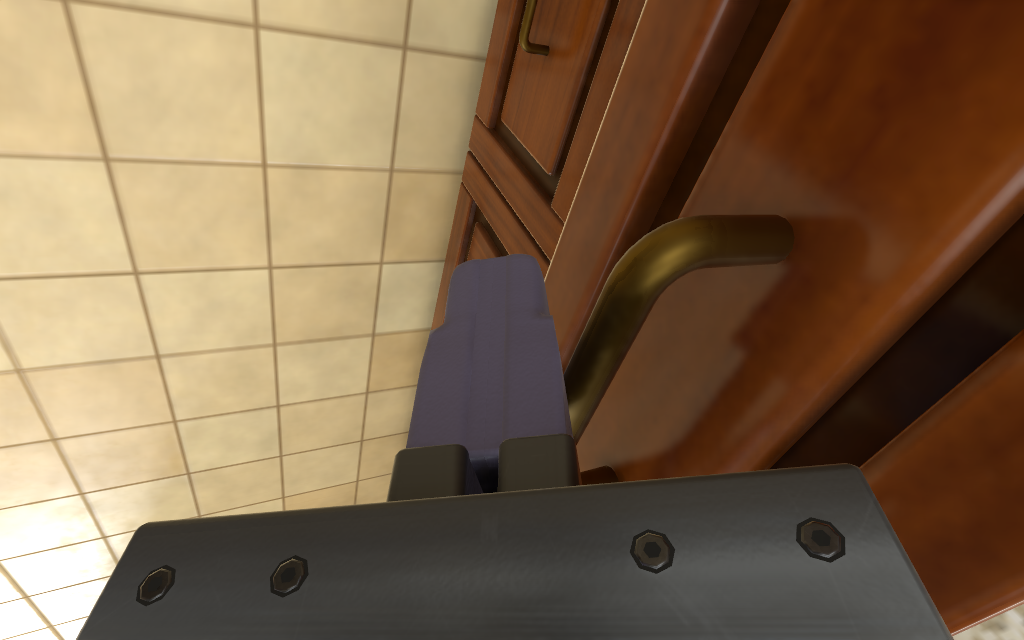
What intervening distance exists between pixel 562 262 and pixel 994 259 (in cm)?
12.0

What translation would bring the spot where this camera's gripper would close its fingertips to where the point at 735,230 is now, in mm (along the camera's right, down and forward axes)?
(45, -17, -26)

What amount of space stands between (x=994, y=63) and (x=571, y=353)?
0.453 ft

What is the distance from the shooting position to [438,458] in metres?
0.079

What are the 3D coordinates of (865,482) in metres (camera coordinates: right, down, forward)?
(0.041, 0.019, 0.060)

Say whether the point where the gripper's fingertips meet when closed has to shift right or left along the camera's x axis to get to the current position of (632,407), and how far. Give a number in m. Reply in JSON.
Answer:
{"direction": "right", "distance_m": 0.039}

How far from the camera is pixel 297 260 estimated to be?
0.963 m

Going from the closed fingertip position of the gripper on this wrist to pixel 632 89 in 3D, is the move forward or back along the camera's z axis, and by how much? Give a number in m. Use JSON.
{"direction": "forward", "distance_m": 0.019}

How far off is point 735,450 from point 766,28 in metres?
0.102

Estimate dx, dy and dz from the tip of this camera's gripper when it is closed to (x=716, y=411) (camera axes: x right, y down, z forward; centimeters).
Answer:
(5.4, 2.4, 0.5)

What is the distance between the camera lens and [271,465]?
1339 millimetres

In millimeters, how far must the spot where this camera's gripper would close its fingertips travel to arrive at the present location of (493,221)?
662

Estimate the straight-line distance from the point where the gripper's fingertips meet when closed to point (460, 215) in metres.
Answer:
0.782

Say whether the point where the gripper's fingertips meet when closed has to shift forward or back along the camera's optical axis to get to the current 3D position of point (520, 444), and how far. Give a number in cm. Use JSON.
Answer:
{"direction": "back", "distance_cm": 5.3}

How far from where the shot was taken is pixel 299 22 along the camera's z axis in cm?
71.3

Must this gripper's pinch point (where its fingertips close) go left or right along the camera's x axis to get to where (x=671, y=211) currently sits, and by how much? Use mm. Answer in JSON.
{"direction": "right", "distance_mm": 49}

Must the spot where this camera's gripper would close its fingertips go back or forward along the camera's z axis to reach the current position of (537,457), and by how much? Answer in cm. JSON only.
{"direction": "back", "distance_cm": 5.5}

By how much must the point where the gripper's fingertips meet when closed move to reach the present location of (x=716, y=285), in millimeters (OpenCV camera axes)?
(52, -8, 1)

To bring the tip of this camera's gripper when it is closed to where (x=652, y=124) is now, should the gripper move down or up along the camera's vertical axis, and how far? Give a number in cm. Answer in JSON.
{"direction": "up", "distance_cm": 5.3}

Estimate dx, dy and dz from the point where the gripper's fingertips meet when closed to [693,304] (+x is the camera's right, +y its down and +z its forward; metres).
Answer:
(0.049, -0.003, 0.008)
